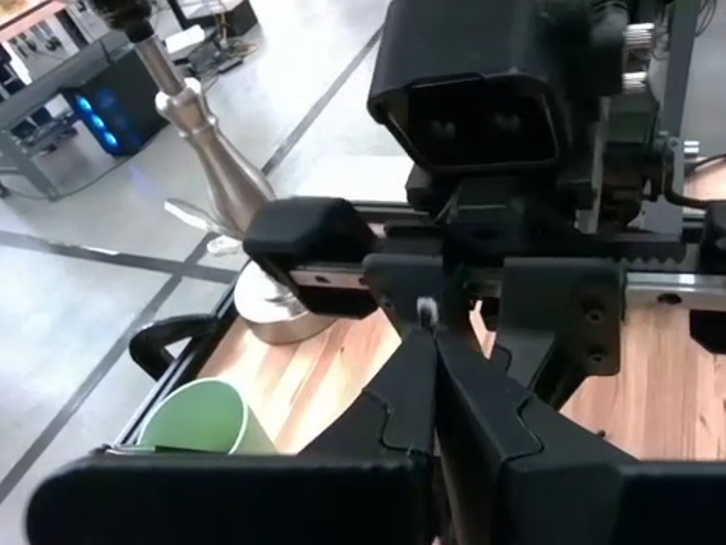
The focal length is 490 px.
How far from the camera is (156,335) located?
0.524m

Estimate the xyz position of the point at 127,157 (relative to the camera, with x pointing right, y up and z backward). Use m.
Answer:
(-1.492, 0.729, -3.193)

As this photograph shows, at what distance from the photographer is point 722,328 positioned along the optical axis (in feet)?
0.488

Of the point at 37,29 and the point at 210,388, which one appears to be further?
the point at 37,29

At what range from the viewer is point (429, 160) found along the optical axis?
0.503 feet

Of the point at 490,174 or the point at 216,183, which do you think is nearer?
the point at 490,174

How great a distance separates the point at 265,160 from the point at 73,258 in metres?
1.071

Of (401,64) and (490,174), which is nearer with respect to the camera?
(401,64)

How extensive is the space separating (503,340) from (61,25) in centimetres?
435.6

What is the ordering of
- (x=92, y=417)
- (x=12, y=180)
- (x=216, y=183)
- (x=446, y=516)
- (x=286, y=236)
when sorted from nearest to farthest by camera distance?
(x=446, y=516) → (x=286, y=236) → (x=216, y=183) → (x=92, y=417) → (x=12, y=180)

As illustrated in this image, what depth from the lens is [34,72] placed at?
3.185 meters

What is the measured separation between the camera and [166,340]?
1.731 ft

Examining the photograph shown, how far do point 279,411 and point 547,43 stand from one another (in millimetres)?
403

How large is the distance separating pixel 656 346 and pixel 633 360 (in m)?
0.023

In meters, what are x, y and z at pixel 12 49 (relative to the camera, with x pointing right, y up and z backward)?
(-2.052, 1.310, -2.982)

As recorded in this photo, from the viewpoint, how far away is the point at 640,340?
390 millimetres

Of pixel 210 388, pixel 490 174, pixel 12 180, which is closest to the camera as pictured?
pixel 490 174

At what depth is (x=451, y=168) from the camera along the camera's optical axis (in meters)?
0.152

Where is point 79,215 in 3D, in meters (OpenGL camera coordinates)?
(-1.590, 0.321, -2.842)

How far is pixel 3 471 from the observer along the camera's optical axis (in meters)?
1.678

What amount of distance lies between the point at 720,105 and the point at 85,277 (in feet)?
9.241

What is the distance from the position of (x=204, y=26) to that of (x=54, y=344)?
2961mm

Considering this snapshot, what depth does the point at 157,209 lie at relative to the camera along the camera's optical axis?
8.553 ft
